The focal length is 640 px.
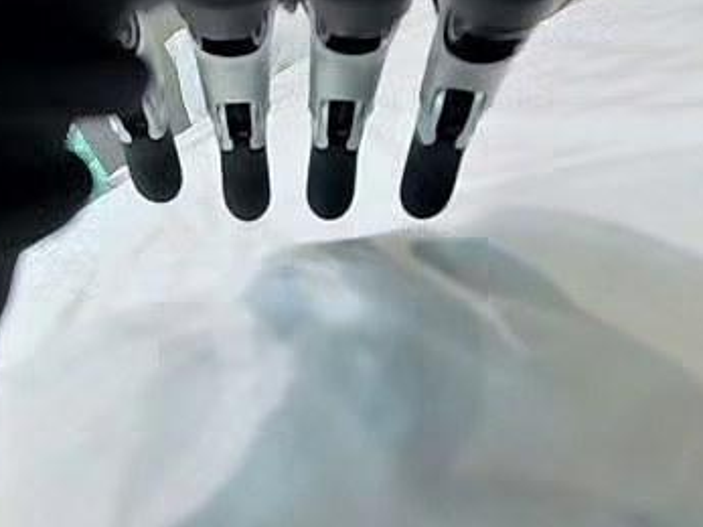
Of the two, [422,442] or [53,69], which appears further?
[422,442]

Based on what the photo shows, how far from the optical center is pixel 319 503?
122mm

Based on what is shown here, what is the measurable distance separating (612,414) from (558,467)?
15 millimetres

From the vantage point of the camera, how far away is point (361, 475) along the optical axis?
0.410 feet

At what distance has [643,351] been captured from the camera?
0.433 ft

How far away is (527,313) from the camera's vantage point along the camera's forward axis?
152 mm

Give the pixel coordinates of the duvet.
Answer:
(497, 453)

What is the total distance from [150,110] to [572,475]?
118 mm

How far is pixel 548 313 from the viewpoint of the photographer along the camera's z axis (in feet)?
0.49

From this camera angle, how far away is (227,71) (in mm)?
143

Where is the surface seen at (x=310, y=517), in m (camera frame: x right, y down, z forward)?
(-0.008, 0.049, 0.119)

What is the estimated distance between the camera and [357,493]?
0.399 ft

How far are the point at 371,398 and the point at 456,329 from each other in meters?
0.03

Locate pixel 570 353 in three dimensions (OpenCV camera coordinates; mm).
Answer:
(44, 19, 137)

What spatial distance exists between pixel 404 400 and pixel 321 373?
24mm

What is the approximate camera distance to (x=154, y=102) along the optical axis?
0.491 ft

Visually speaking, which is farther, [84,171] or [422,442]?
[422,442]

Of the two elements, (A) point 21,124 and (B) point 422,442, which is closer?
(A) point 21,124
